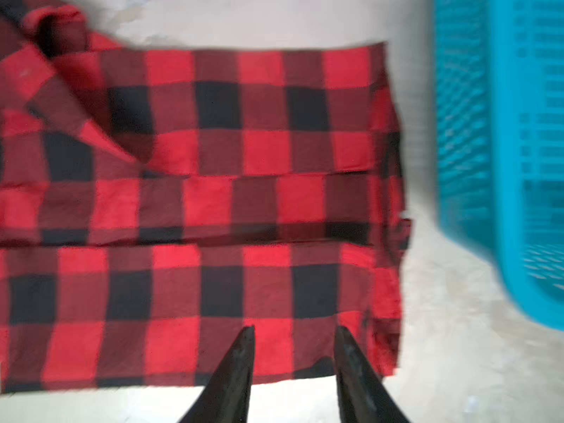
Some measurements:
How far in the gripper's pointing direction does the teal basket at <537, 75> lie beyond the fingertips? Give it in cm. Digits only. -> 19.5
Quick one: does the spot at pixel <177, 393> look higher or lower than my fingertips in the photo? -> lower
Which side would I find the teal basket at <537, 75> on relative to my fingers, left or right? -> right
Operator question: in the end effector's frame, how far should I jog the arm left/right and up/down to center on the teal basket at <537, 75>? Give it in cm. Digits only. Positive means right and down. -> 23.7, -9.2
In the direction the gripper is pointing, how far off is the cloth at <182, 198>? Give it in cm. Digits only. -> 12.1
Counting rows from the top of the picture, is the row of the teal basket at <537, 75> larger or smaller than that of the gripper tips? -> smaller
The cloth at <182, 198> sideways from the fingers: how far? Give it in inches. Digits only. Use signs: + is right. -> -3.6
